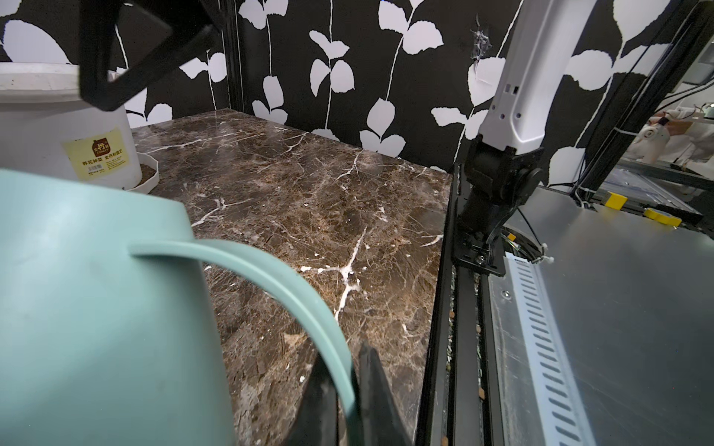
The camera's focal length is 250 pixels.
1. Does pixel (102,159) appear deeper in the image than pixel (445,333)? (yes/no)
Yes.
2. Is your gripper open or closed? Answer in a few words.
Closed around something thin.
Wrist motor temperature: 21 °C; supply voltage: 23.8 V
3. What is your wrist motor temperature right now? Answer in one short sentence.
My wrist motor temperature is 21 °C.
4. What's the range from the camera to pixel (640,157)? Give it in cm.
About 64.5 centimetres from the camera.
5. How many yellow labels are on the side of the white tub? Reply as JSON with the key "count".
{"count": 1}
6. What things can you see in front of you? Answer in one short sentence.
I can see a teal container with a curved handle, a white tub, a brown marbled surface, a white robot arm and leaf-patterned wallpaper.
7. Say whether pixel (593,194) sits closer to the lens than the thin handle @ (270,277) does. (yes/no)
No.
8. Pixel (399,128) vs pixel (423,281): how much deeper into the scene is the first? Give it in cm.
Something like 38.0 centimetres.
